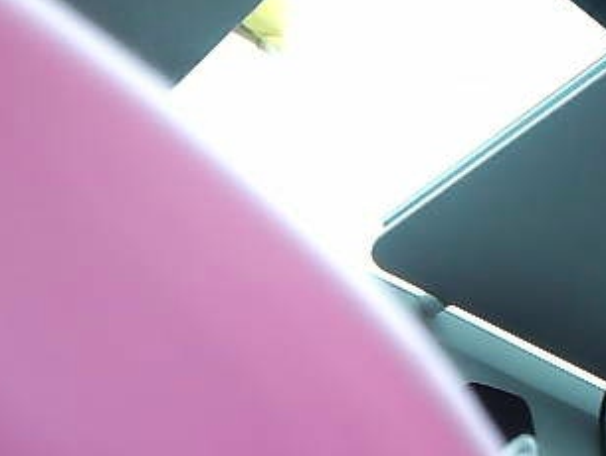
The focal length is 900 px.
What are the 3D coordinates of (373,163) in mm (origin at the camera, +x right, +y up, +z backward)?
(66, 61, -855)

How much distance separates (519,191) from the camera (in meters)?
0.65

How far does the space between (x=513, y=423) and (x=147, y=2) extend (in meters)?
0.48

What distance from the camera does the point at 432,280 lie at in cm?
75.3

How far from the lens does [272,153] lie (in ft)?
2.53

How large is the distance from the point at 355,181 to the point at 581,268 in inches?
8.70

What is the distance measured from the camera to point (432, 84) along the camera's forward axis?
1.01 metres

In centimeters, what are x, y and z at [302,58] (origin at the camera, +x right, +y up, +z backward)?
(-0.2, 16.3, -86.7)

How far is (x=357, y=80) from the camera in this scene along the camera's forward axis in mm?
911

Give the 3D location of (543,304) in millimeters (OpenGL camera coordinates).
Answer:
(207, -67, -767)

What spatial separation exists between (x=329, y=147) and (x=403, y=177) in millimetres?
92

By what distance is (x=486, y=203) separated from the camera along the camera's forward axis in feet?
2.19

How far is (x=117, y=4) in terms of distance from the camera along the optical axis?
1.766 ft

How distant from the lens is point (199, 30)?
54.9 centimetres

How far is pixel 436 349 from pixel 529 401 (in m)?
0.12

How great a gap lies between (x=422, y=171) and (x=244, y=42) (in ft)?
0.73

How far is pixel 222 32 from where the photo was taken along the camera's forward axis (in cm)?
54.9
